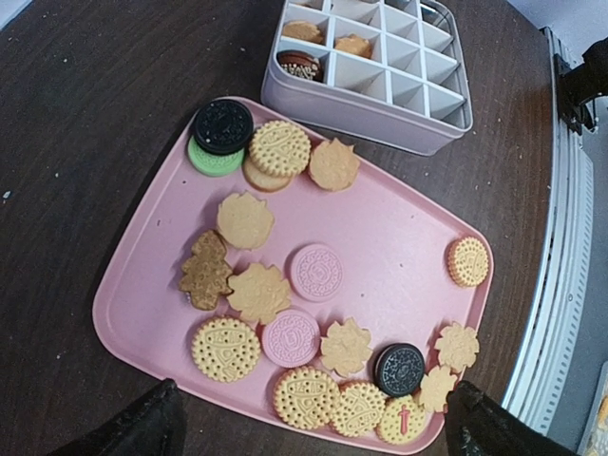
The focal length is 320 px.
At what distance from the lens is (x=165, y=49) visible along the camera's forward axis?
0.241 metres

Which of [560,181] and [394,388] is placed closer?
[394,388]

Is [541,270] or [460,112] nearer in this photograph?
[460,112]

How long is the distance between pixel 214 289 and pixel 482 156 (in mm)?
311

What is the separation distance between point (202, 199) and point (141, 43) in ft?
0.575

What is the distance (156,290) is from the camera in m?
0.209

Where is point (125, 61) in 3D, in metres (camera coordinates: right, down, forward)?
(-0.171, -0.162, 0.229)

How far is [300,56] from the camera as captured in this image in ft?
0.726

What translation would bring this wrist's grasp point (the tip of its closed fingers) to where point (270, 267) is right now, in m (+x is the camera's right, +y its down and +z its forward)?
(-0.031, -0.032, 0.132)

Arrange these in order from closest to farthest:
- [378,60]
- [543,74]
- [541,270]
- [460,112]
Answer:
[378,60] < [460,112] < [541,270] < [543,74]

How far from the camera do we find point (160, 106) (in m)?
0.233

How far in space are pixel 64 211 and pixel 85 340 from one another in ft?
0.331

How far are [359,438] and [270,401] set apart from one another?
0.083 meters

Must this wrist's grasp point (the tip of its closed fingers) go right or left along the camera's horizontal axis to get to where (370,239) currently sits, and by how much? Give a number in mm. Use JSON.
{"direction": "right", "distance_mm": 46}

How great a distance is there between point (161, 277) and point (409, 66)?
0.282 metres

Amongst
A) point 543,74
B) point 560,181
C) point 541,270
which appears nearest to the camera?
point 541,270

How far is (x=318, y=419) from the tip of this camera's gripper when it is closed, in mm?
140

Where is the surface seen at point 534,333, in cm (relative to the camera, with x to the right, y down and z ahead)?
(26.5, 11.5, 30.8)

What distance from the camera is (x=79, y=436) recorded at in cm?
17.2

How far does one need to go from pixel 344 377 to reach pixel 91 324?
19.5 centimetres

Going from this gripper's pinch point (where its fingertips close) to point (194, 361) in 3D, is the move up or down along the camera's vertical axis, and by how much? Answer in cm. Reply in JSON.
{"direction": "down", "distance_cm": 3.2}

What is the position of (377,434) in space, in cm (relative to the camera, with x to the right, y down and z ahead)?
(5.6, 16.8, 23.5)

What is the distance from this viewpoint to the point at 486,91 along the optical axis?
0.349 metres

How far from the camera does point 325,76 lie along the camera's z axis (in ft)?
0.741

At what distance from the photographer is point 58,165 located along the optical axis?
201mm

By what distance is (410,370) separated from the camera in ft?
0.786

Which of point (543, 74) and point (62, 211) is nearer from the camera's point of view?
point (62, 211)
